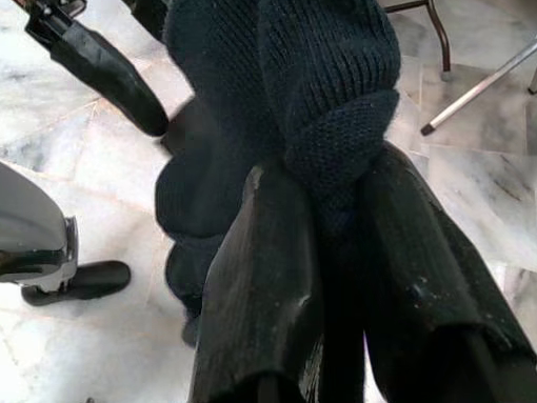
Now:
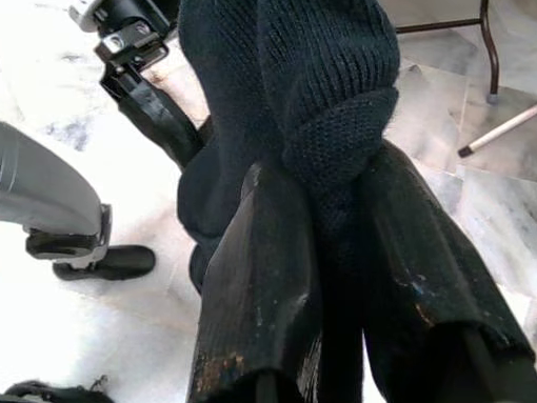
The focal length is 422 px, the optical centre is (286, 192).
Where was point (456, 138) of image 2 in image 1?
[417, 118]
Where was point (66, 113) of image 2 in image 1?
[19, 133]
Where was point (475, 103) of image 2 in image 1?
[431, 82]
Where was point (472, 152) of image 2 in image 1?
[433, 129]
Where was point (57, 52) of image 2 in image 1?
[1, 71]
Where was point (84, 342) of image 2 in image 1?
[65, 367]
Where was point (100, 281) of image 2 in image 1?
[75, 302]
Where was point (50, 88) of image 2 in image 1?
out of view
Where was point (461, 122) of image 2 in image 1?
[420, 102]
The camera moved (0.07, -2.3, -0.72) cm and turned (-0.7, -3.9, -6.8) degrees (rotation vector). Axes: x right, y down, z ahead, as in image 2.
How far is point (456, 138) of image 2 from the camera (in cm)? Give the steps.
In image 1: (417, 118)
Lens distortion: small
Corrected for the turn = (417, 118) rotated by (0.7, 3.9, 6.8) degrees = (458, 129)
Disparity in y = 129 - 138 = -9 px, too small to triangulate
Depth by eye ≈ 109.3 cm
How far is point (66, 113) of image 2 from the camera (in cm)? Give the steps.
In image 1: (19, 133)
Lens distortion: small
Corrected for the turn = (19, 133) rotated by (0.7, 3.9, 6.8) degrees = (66, 102)
Disparity in y = 102 - 113 = -11 px
Pixels from centre = 102 - 192 = -90 px
Depth = (focal length × move down - pixels from centre × move ahead) / disparity = (422 × (-2.3) - (-90) × (-0.72)) / (-11) = (-970.6 - 64.8) / (-11) = -1035.4 / (-11) = 94.1 cm
